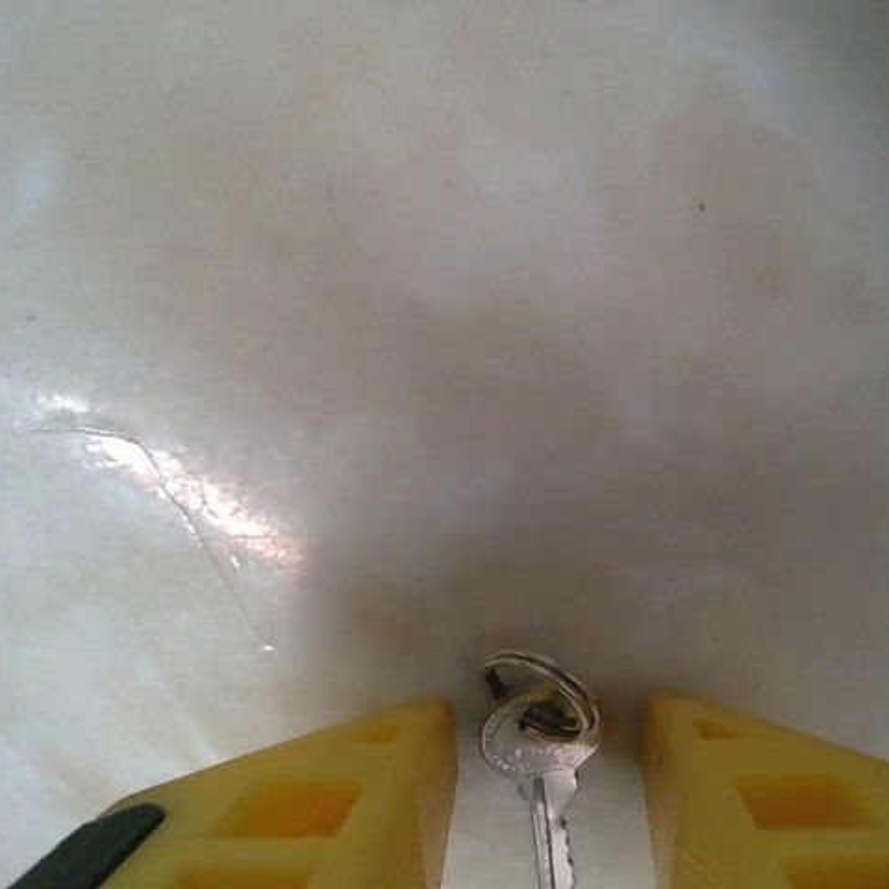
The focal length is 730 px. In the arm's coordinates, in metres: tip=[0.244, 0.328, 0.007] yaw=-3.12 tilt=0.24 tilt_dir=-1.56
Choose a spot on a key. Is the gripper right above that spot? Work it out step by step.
Key: at (534, 738)
Spot straight below the gripper: (549, 727)
Error right in the image ≈ -0.002 m
Error up in the image ≈ -0.001 m
Image right, in the arm's axes = (cos(yaw), sin(yaw)) = (cos(-3.12), sin(-3.12)) = (-1.000, -0.022)
Image up, in the arm's axes = (-sin(yaw), cos(yaw)) = (0.022, -1.000)
Move = error right · image right + error up · image up = -0.002 · (-1.000, -0.022) + (-0.001) · (0.022, -1.000) = (0.002, 0.001) m
Target = tip + move = (0.244, 0.328) + (0.002, 0.001) = (0.246, 0.329) m
Distance to move = √(0.002² + 0.001²) = 0.002 m
Lined up (within 0.02 m)? 0.002 < 0.02, so yes
